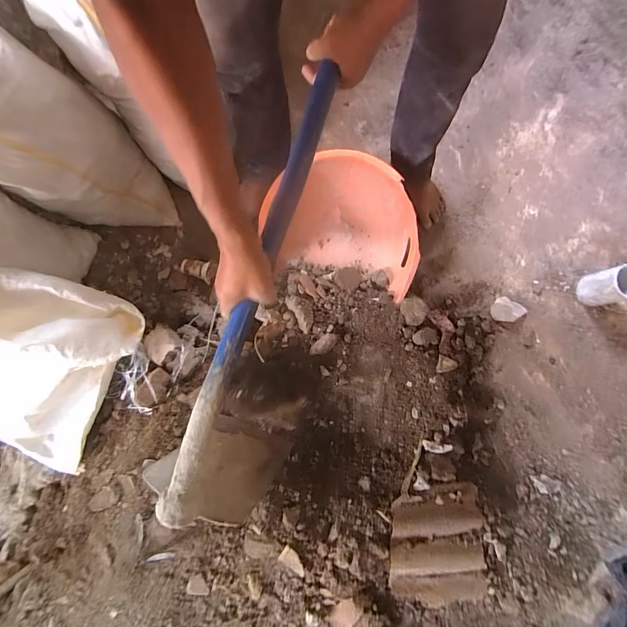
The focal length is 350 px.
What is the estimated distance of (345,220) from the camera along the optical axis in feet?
3.376

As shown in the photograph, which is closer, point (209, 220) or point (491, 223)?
point (209, 220)

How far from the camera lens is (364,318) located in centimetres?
91.1

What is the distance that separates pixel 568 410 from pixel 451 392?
31.3 centimetres

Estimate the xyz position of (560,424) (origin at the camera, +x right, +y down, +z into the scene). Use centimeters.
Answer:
(63.4, 28.6, 89.3)

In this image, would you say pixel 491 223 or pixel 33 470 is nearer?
pixel 33 470

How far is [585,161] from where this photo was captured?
1.004 metres

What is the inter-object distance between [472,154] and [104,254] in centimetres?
108.4

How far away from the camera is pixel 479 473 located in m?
0.862

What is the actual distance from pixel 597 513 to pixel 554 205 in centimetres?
80.7

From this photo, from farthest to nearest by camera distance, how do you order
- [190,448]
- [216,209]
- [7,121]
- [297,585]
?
1. [297,585]
2. [7,121]
3. [190,448]
4. [216,209]

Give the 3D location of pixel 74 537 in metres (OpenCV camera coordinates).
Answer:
(-0.509, 0.476, 0.740)

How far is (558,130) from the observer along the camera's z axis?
40.11 inches

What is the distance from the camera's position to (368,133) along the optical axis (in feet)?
3.467

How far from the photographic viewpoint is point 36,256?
28.91 inches

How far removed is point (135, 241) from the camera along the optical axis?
95.5 centimetres

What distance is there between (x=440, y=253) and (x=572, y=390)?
500 millimetres

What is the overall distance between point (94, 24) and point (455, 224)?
92.1 cm

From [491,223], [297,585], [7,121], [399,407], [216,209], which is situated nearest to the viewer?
[216,209]

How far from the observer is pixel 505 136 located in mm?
1028

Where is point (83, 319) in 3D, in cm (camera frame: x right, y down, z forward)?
(-47.9, 1.2, 72.3)

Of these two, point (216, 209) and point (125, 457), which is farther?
point (125, 457)

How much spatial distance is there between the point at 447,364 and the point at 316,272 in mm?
427
